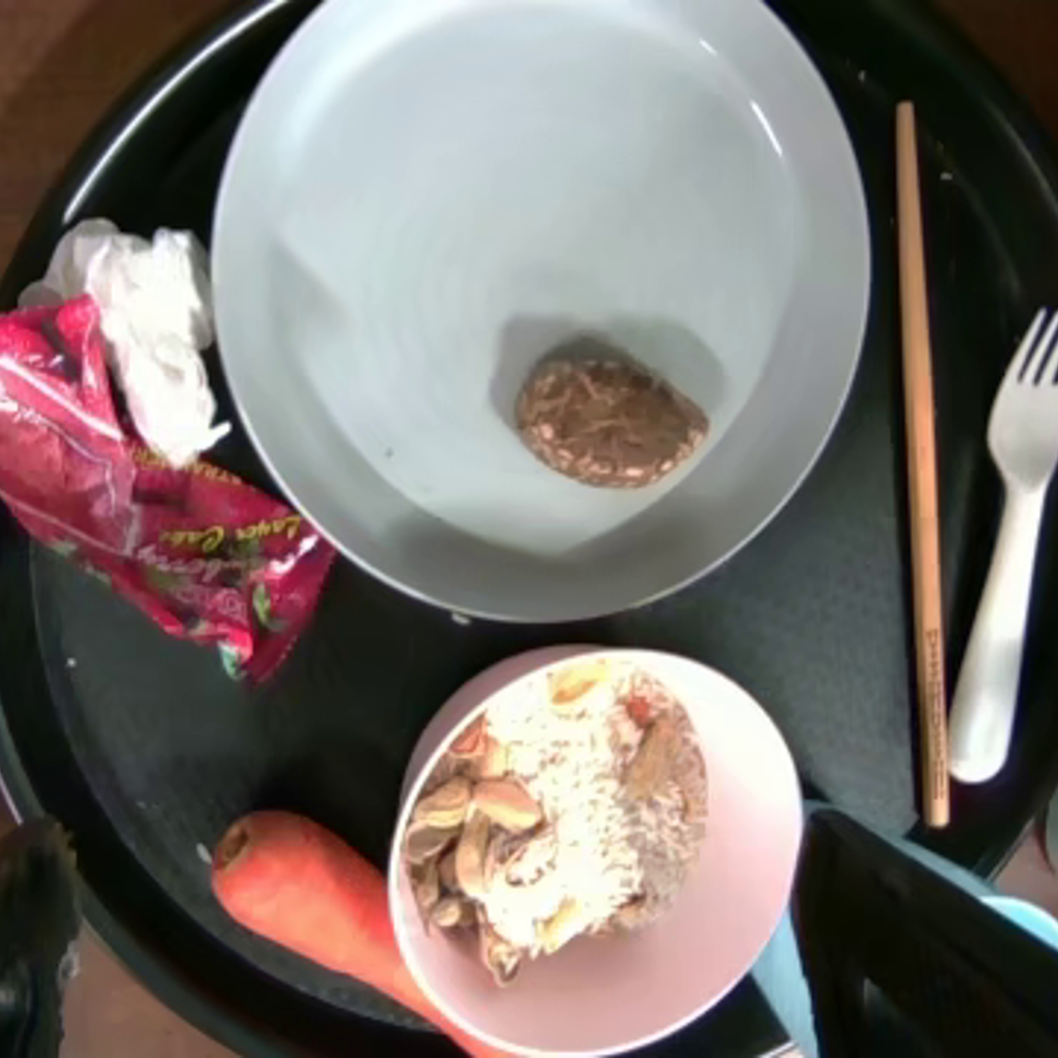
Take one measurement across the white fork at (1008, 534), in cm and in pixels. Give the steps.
True span ≈ 16.0 cm
Edge pixels: (960, 780), (1053, 313)
Span in the image = √((1053 − 960)² + (780 − 313)²) = 476 px
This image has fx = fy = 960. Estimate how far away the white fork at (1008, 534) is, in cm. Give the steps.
Distance from the camera = focal length × true span ÷ span in the image = 960 × 16.0 ÷ 476 = 32.3 cm
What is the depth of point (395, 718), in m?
0.290
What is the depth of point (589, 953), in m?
0.290
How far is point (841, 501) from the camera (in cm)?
31.0
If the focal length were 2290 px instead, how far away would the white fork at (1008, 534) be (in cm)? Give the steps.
Distance from the camera = focal length × true span ÷ span in the image = 2290 × 16.0 ÷ 476 = 77.0 cm
